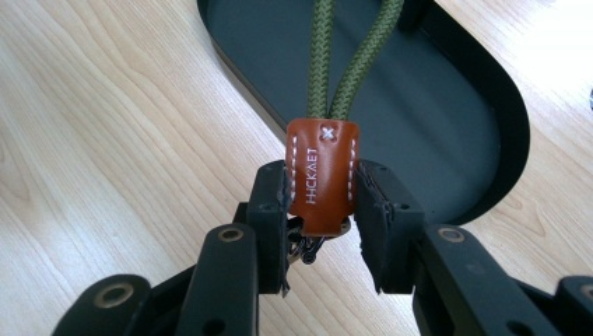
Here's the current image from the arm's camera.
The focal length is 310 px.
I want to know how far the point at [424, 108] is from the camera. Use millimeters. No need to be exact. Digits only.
249
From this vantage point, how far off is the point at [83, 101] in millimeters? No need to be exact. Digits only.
248
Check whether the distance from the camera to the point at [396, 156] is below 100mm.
No
